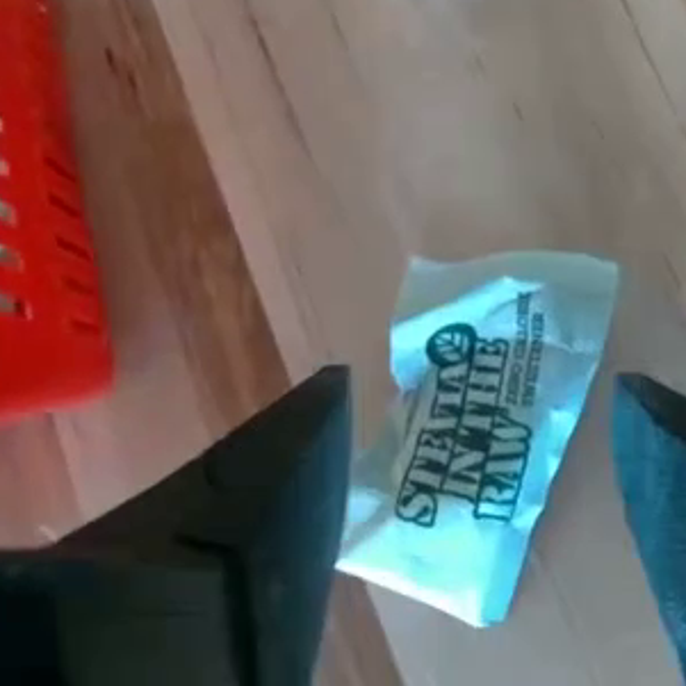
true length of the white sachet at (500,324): 6 cm
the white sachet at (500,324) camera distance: 12 cm
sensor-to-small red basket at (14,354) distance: 9 cm
